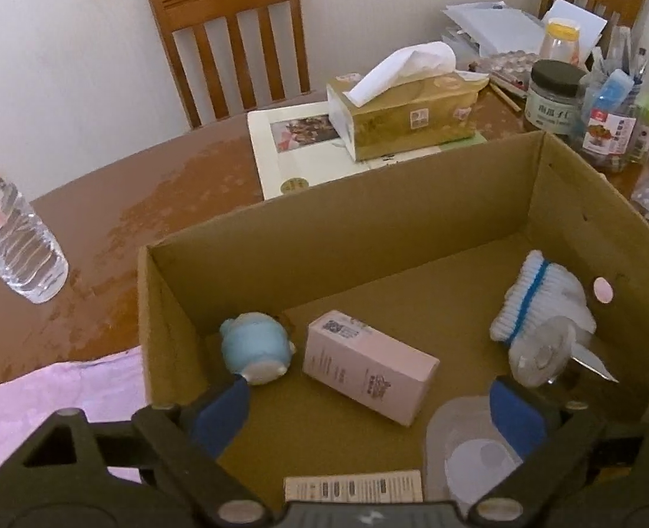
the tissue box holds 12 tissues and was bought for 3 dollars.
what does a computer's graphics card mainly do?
renders images for display
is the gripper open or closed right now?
it's open
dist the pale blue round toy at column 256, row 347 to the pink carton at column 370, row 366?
68 mm
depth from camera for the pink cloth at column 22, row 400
291 mm
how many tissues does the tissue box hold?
12 tissues
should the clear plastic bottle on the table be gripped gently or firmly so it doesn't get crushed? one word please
gently
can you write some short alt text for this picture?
a gripper reaches over an open cardboard box of small items on a wooden table.
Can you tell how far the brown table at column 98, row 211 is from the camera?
442 mm
